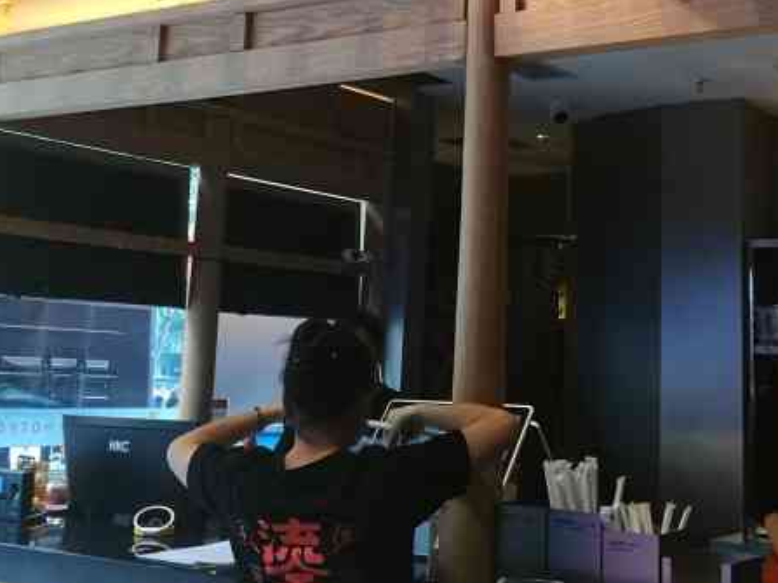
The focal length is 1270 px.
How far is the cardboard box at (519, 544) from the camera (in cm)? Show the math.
Edge pixels: (522, 504), (522, 576)
Actual size: about 16.5 cm
Size in pixels = 576 - 504 = 72 px
Distance from the camera = focal length * actual size / size in pixels = 1270 * 16.5 / 72 = 291.0 cm
